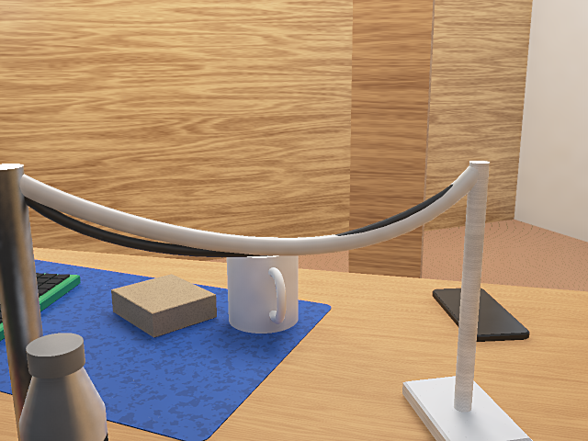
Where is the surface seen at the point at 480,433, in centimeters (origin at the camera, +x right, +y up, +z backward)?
(14.6, -16.6, -48.1)

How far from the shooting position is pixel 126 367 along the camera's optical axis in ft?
2.03

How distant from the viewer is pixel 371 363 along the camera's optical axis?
2.051 ft

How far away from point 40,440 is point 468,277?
1.052 ft

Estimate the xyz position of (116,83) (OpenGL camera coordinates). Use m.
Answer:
(-0.863, 0.667, -2.984)

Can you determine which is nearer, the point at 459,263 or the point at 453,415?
the point at 453,415

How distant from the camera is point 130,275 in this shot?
888 mm

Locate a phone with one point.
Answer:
(490, 316)

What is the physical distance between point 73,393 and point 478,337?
1.519 feet

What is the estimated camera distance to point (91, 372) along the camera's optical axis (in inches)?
23.93

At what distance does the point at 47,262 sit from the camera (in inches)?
37.33

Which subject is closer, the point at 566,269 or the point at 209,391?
the point at 209,391

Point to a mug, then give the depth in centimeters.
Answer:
(260, 293), 68.1 centimeters

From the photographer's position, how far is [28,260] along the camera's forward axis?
41.0cm

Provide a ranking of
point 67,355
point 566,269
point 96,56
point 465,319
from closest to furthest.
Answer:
point 67,355
point 465,319
point 96,56
point 566,269

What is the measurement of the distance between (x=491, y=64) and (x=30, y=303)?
12.684ft

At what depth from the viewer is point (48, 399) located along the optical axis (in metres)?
0.33

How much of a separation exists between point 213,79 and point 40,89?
83.3 cm

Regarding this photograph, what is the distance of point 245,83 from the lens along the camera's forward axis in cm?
324.4
